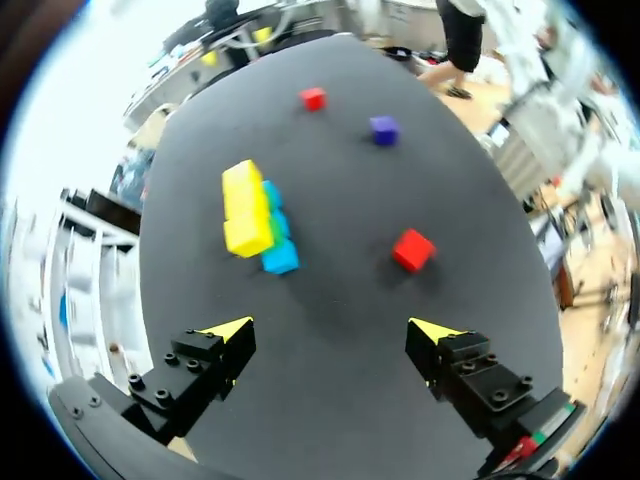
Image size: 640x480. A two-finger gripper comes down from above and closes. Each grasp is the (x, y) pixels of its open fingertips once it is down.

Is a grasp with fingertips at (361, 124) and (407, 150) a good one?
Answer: Yes

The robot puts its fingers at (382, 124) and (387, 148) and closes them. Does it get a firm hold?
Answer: Yes

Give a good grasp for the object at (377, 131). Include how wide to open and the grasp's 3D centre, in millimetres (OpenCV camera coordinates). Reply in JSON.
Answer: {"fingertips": [[365, 136], [401, 134]], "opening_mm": 53, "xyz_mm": [78, -158, 269]}

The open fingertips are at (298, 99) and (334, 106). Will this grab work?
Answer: Yes

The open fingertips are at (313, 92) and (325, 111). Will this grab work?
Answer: Yes

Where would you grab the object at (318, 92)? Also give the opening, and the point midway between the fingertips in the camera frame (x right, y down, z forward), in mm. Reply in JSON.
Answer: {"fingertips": [[300, 106], [329, 98]], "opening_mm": 54, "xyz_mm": [-26, -255, 316]}

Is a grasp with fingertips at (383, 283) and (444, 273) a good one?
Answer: No

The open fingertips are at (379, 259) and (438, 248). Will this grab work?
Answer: Yes

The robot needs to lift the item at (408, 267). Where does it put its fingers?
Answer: [[392, 239], [428, 268]]

